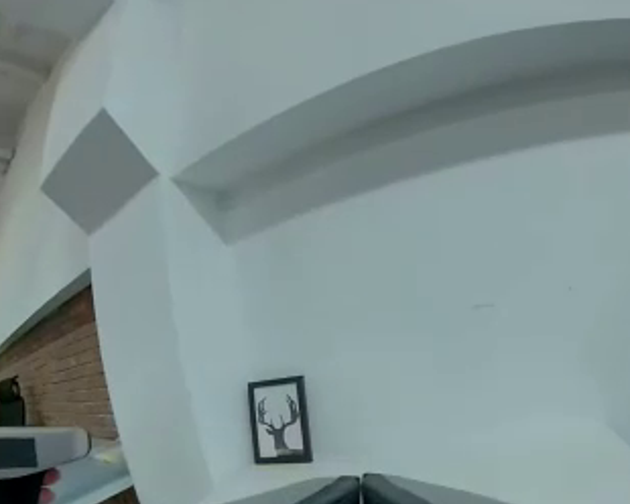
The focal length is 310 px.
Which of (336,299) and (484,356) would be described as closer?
(484,356)

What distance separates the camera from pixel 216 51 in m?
0.719

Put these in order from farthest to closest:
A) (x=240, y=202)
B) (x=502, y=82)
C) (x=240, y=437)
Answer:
(x=240, y=202), (x=240, y=437), (x=502, y=82)

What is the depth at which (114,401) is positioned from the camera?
73.8cm

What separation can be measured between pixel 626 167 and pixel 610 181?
50 millimetres

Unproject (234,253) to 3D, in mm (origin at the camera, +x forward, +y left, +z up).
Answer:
(813, 209, 0)

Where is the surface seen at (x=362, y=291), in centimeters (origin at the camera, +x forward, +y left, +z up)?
(63.1, -9.8, -8.1)

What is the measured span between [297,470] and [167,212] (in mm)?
645

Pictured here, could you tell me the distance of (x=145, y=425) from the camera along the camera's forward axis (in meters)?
0.660

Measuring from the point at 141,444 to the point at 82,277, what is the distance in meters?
0.671

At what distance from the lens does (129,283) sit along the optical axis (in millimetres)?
734

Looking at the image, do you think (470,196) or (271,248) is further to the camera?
(271,248)

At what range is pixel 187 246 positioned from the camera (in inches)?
28.54

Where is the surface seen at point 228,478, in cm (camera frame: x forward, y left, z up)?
(56.4, 21.2, -48.8)

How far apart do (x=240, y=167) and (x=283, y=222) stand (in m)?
0.169

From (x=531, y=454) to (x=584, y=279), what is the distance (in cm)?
33.4

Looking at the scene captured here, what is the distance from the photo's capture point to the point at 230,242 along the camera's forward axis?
82.4 cm

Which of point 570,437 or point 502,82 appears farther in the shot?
point 502,82

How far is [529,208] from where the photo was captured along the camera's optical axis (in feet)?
1.636

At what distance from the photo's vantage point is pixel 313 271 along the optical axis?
0.693m

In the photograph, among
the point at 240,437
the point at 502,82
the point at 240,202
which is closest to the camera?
the point at 502,82

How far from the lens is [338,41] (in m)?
0.553

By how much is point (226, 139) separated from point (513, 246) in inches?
23.83
